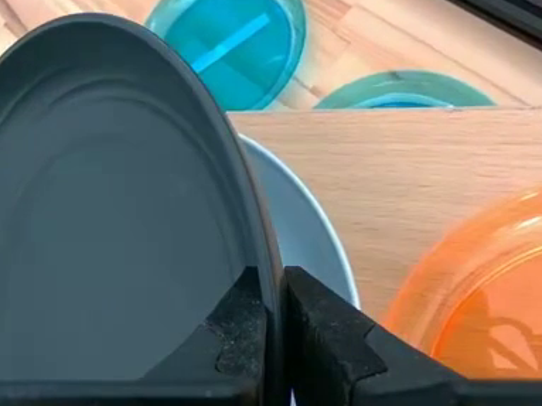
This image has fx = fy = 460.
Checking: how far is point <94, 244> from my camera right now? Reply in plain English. Point <94, 244> sits about 0.150 meters away.
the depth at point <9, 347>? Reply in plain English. Around 0.168 meters.
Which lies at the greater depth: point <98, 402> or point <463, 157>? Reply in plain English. Point <463, 157> is more distant.
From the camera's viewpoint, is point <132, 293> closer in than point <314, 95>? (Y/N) Y
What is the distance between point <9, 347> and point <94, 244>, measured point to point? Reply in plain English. It's about 0.061 meters.
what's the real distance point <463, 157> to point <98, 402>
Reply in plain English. About 0.168 meters.
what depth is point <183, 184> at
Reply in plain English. 0.131 meters, roughly.
